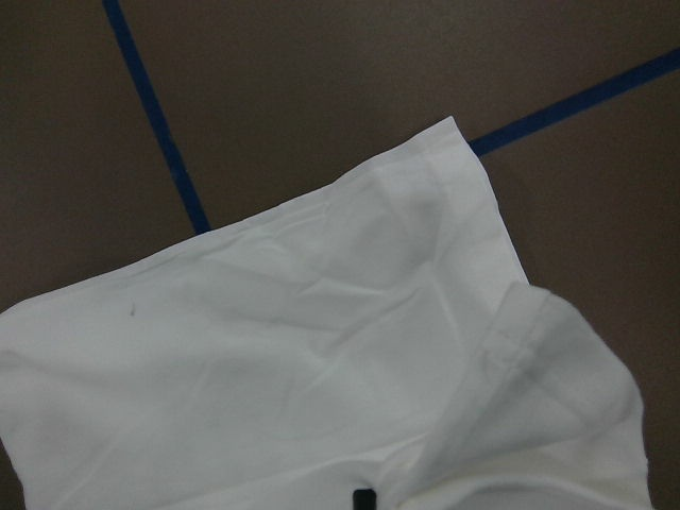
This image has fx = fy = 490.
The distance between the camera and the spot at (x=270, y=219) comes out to 11.1 in.
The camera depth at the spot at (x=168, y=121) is 11.7 in.
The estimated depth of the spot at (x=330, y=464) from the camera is 10.7 in.
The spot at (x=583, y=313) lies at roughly 10.1 in from the camera.
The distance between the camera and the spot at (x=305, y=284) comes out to 11.0 in.
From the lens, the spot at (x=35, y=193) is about 12.1 in away.
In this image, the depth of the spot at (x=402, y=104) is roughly 10.8 in.
